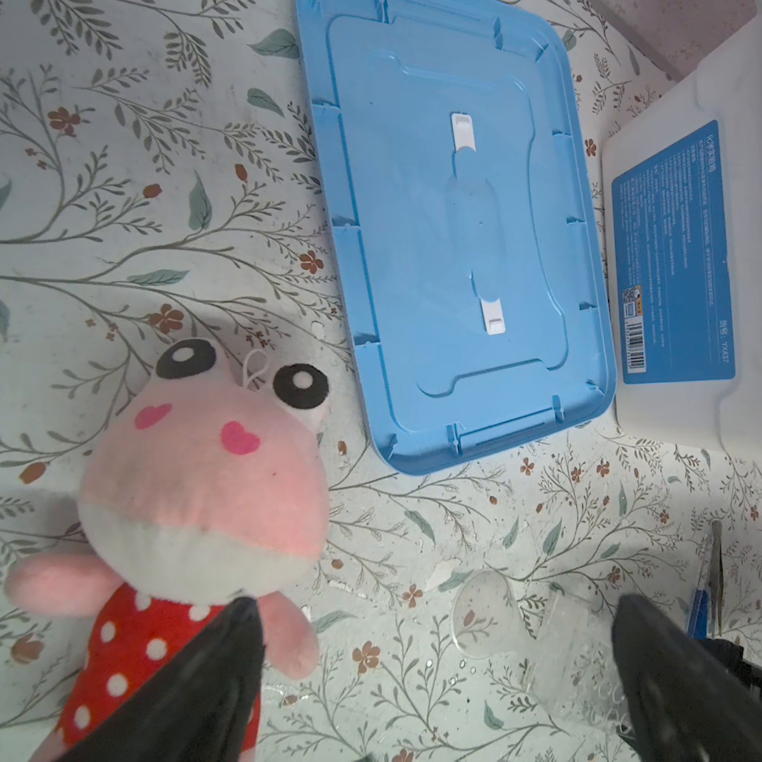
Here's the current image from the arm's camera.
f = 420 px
> Can you tell me whether the blue lid or the pink plush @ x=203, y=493 is farther from the gripper's fingertips?
the blue lid
> To reach the blue lid in this image, which way should the blue printed label go vertically?
up
> Seen in the photo, is the blue printed label positioned left or right of the blue lid?
right
> Will moving the gripper forward by 13 cm overshoot the blue printed label at the fingertips?
nope
